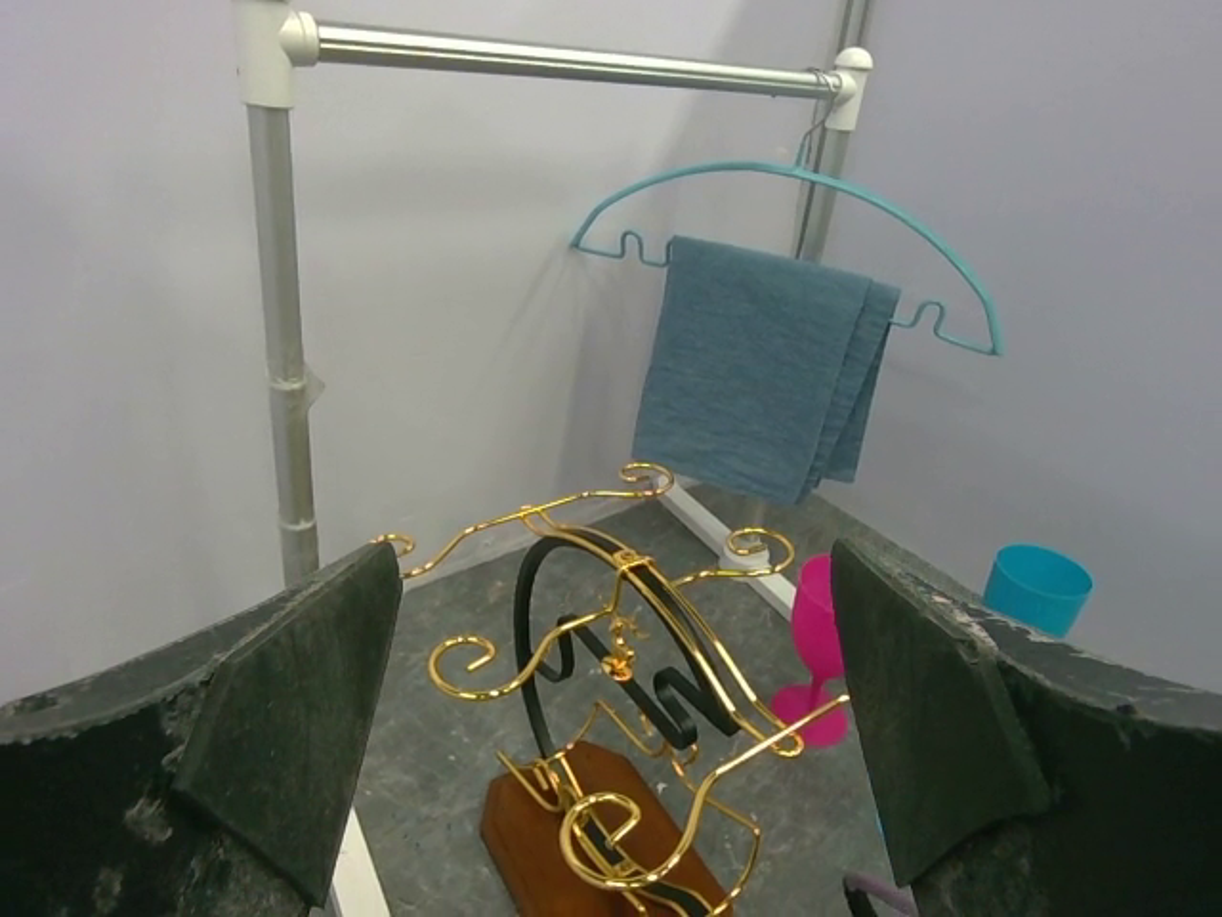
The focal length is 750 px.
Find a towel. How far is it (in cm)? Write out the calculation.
Location: (770, 342)
Edge pixels: (730, 488), (788, 258)
Apparent size = sqrt((788 - 730)^2 + (488 - 258)^2) = 237 px
Real size: about 23.0 cm
Distance = focal length * real size / apparent size = 750 * 23.0 / 237 = 72.8 cm
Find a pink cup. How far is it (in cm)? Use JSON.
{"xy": [816, 640], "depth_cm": 63.2}
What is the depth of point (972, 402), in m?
0.904
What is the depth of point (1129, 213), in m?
0.721
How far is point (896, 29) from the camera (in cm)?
85.5
